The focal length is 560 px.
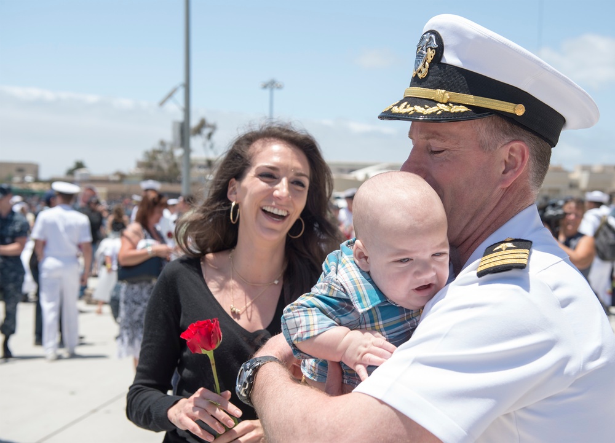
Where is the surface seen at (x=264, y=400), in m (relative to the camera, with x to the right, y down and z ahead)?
(-0.13, 0.53, 1.67)

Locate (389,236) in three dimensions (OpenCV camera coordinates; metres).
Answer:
(0.22, 0.04, 1.52)

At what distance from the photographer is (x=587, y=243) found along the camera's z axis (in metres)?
7.10

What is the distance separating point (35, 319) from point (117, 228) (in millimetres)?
4427

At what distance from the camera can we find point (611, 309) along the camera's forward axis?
1134 centimetres

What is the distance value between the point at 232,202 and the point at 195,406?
1206mm

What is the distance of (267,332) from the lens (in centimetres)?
266

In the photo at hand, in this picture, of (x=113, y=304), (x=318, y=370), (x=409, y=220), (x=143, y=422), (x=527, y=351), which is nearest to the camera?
(x=527, y=351)

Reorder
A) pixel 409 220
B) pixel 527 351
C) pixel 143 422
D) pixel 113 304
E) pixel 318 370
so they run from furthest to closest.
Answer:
1. pixel 113 304
2. pixel 143 422
3. pixel 318 370
4. pixel 409 220
5. pixel 527 351

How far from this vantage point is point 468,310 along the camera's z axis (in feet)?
4.27

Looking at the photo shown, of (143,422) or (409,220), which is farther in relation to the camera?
(143,422)

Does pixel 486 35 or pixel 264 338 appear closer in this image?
pixel 486 35

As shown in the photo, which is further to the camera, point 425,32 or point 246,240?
point 246,240

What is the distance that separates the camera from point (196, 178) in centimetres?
2067

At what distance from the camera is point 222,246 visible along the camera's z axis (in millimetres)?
3096

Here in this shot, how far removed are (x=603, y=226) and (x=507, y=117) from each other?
8.27 m

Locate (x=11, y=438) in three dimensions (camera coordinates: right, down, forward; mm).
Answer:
(-2676, 1966, 5109)

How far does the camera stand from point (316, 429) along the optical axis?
4.47 feet

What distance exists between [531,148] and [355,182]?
38098 mm

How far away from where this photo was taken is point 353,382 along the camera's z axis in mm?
1684

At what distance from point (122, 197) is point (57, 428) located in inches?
1789

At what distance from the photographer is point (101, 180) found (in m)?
67.9

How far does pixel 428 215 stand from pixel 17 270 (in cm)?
786
